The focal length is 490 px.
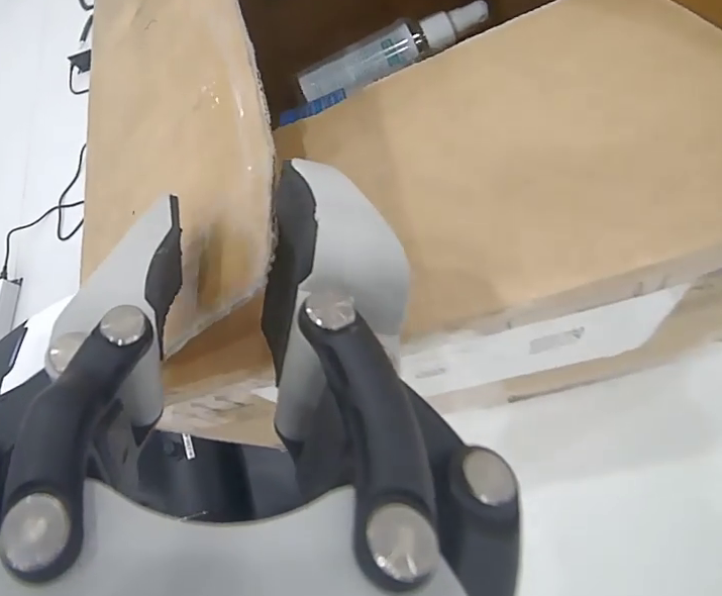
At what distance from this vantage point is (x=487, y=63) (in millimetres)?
171

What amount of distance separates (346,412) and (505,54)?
14.6 cm

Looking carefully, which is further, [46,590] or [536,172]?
[536,172]

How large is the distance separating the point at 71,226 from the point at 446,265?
1.489 metres

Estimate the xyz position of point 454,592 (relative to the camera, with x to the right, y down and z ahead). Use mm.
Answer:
(10, 33, 64)

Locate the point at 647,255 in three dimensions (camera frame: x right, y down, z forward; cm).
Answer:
(6.9, -1.1, 13.6)

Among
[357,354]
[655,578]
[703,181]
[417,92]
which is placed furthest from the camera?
[655,578]

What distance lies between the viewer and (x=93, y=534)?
57mm

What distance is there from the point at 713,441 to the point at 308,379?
0.234 m

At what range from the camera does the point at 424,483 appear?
7.3 cm

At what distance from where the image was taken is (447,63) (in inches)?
6.93

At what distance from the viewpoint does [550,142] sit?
0.503ft

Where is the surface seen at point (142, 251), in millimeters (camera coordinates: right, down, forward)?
(-47, -9, 98)

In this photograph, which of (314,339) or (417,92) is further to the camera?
(417,92)

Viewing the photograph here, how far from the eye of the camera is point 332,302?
9.0 cm

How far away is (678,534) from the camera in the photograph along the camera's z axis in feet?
0.812

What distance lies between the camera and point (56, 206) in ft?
4.533

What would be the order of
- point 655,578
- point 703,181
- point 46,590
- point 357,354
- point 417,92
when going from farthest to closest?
point 655,578
point 417,92
point 703,181
point 357,354
point 46,590

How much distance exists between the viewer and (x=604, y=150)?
14.8 cm

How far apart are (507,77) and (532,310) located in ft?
0.259

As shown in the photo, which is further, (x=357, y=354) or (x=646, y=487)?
(x=646, y=487)

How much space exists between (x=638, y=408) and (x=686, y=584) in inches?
2.76

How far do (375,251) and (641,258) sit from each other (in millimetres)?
76
